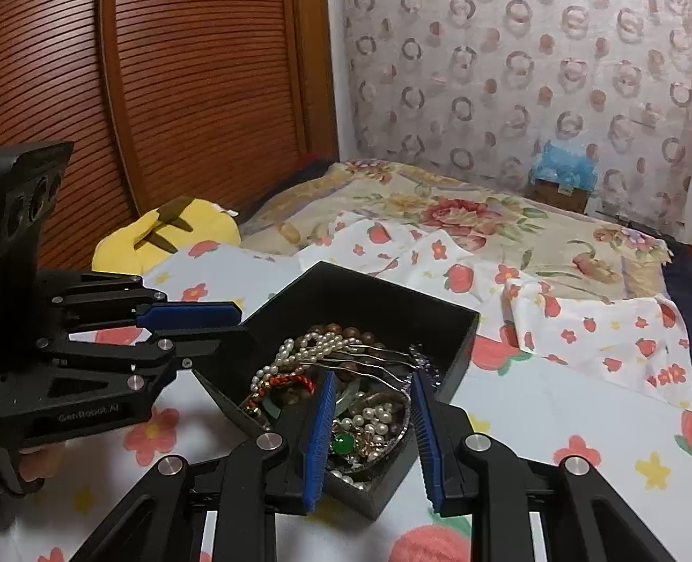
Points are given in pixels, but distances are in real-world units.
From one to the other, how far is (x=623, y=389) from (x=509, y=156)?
6.101 feet

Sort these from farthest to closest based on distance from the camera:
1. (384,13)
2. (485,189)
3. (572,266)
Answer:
(384,13) > (485,189) > (572,266)

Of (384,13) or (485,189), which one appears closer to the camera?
(485,189)

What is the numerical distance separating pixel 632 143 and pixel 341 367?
77.13 inches

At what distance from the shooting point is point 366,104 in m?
2.008

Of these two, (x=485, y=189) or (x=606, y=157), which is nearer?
(x=485, y=189)

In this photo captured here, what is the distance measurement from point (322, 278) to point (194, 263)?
234 mm

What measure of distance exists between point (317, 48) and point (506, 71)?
113.3cm

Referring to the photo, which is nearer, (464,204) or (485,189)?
(464,204)

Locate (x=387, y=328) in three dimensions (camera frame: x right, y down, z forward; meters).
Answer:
(0.030, 0.034, 0.234)

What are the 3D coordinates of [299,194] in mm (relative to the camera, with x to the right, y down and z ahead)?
(-163, -298, 1113)

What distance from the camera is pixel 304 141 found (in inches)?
50.11

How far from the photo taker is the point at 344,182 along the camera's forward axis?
1220mm

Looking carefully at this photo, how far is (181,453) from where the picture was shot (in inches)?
7.44

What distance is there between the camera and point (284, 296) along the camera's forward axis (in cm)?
23.1

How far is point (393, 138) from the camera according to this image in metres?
2.047

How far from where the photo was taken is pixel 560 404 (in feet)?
0.599

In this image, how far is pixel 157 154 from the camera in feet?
2.571

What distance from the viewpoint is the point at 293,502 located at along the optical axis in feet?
0.205

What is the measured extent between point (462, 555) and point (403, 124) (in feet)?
7.167

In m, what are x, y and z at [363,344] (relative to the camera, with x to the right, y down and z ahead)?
(0.012, 0.045, 0.236)

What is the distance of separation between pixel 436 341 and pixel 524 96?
6.091 ft

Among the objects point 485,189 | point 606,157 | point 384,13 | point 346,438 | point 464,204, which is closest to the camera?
point 346,438
